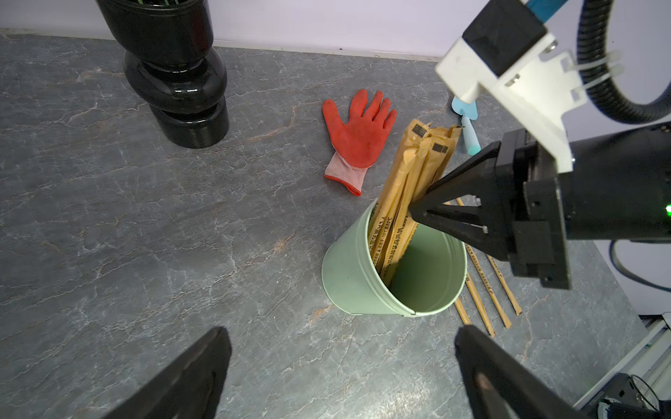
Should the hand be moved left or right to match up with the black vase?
left

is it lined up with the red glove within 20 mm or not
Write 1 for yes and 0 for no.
0

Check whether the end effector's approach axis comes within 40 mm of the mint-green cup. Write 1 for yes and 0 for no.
0

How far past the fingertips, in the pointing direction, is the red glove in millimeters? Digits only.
370

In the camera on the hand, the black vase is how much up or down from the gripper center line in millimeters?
99 up

